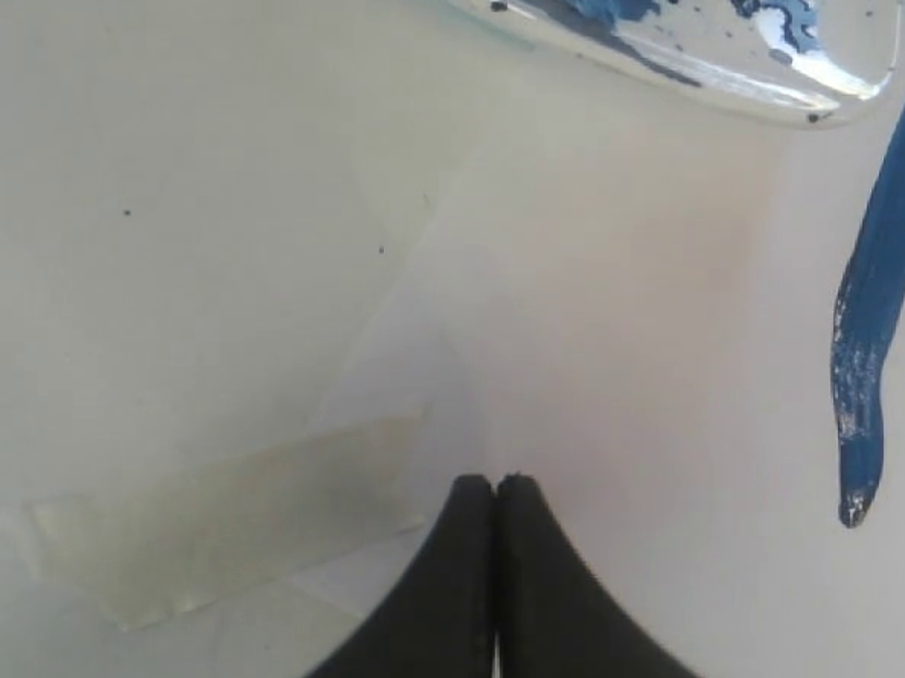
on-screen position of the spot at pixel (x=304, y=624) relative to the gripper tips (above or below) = below
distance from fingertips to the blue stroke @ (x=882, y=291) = 10.9 centimeters
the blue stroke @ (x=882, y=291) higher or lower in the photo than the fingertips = higher
